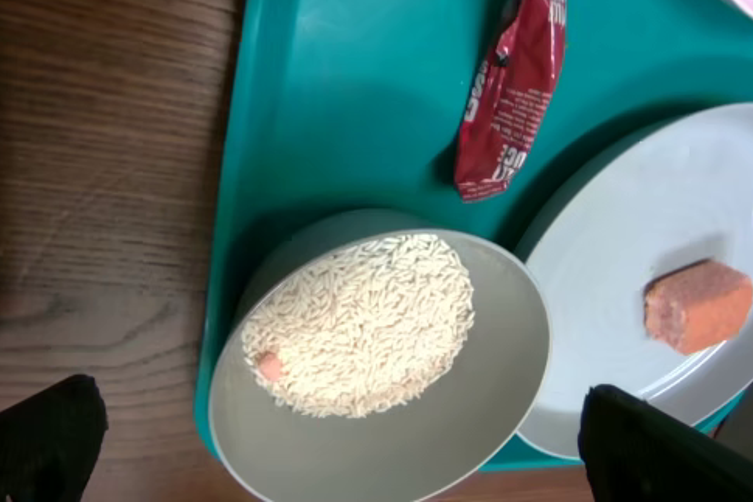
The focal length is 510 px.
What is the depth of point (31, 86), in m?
0.151
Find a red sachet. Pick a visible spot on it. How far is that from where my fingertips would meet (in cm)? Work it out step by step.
Where the fingertips would meet: pixel (338, 402), depth ≈ 9.5 cm
Red sachet: pixel (522, 61), depth ≈ 16.4 cm
Forward = object depth − fingertip depth = 16.4 − 9.5 = 6.9 cm
Right of the fingertips ≈ 6.0 cm
Down from the fingertips ≈ -8.7 cm
Total distance = √(forward² + right² + down²) = √(6.9² + 6.0² + (-8.7)²) = 12.6 cm
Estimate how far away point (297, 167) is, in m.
0.179
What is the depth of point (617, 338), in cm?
25.6
